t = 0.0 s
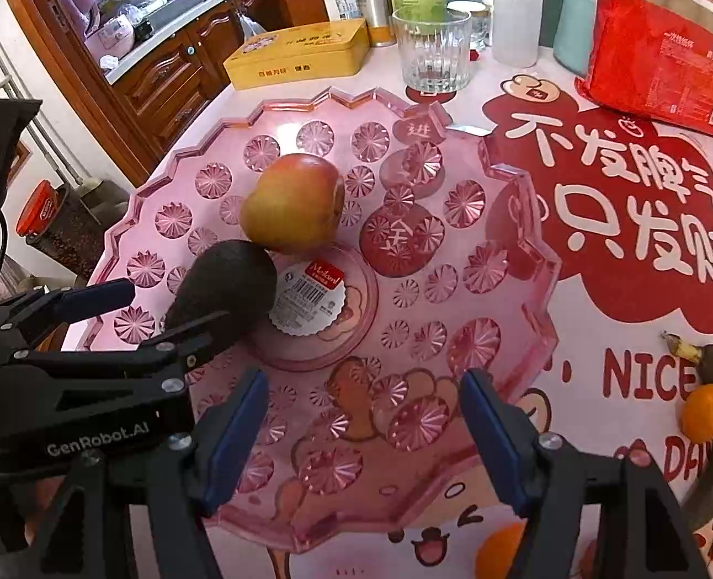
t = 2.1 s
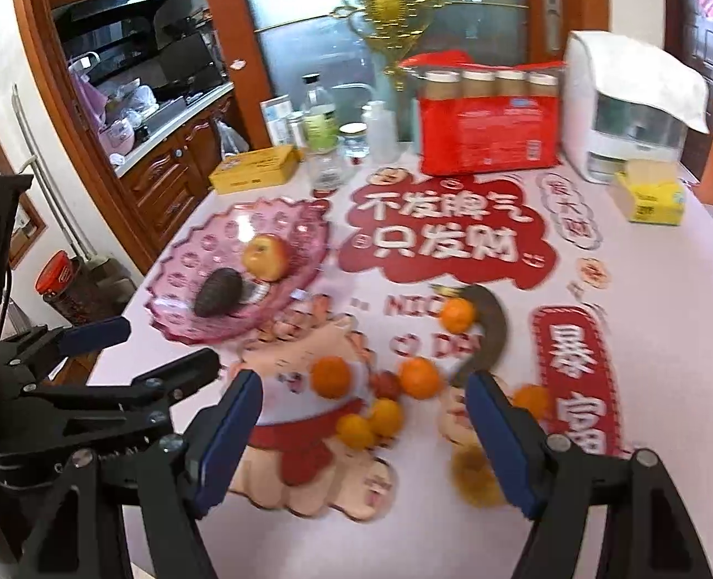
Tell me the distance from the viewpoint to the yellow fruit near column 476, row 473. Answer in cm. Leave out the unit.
22.6

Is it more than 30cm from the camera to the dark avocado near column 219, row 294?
Yes.

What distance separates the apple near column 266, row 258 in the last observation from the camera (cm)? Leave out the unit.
44.2

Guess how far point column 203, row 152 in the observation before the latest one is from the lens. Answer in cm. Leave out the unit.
22.8

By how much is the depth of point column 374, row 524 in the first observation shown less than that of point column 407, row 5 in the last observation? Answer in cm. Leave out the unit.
40.7

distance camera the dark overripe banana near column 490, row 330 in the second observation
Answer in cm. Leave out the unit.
33.7

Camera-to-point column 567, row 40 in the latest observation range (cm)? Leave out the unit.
45.8

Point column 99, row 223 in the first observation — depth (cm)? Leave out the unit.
101.0

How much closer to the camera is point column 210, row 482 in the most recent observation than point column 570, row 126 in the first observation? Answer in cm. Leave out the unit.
19.2

